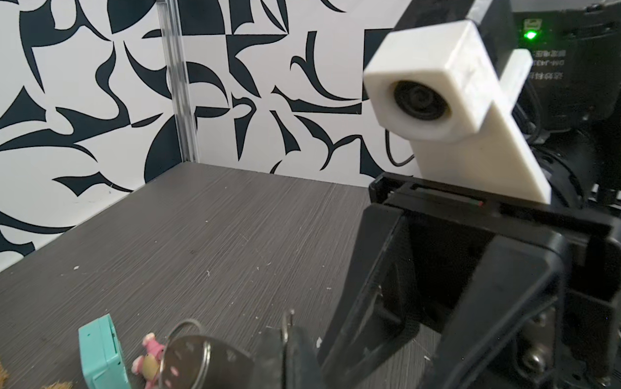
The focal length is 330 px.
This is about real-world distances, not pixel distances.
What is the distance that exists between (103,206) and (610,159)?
0.789 meters

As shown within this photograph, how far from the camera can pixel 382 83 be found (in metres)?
0.117

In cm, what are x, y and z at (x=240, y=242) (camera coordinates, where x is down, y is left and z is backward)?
(7.2, 11.7, -55.2)

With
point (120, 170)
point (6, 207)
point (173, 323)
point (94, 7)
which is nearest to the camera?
point (173, 323)

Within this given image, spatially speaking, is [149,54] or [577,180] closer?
[577,180]

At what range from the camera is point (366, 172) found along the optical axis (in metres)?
0.773

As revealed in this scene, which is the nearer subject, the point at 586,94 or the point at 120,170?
the point at 586,94

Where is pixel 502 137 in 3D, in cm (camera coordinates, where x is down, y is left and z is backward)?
(-1.9, -6.8, -12.4)

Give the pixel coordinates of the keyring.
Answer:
(149,366)

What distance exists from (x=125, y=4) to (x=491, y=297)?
82.5 centimetres

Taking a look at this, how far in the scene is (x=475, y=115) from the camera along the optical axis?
10.7cm

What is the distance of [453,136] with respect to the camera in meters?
0.117

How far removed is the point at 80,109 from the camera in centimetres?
60.8

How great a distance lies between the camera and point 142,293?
45.6 centimetres

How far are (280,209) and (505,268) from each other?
20.91 inches

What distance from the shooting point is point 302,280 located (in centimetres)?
48.0

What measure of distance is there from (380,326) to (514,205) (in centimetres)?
7.6

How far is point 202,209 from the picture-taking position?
2.119ft
